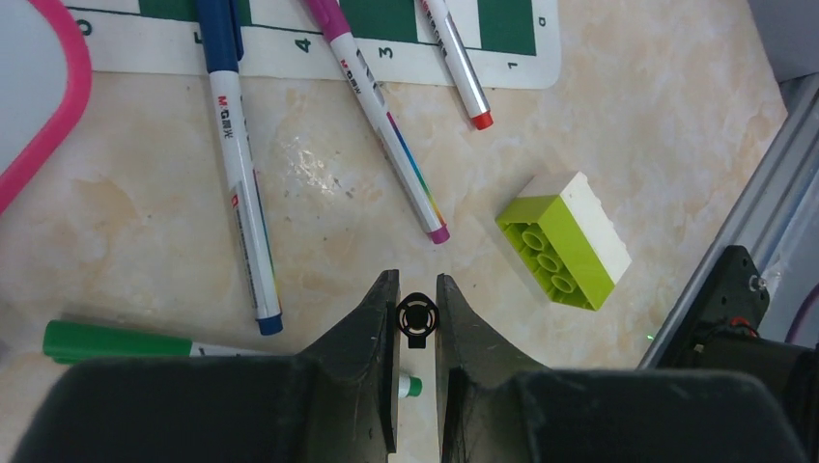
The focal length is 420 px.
[request] Longest visible extent of the lime-and-white brick at (563, 242)? Use centimetres. Number only.
[reply] 7.2
[request] width of the lime-and-white brick at (563, 242)? Use centimetres. Number only.
[reply] 4.9
[request] Who's closer to the camera, the small black marker cap at (417, 314) or the metal rail at (763, 193)?
[reply] small black marker cap
[request] How far away does the lime-and-white brick at (563, 242) sit from the point where this was shot? Use centimetres. Number only.
[reply] 20.3
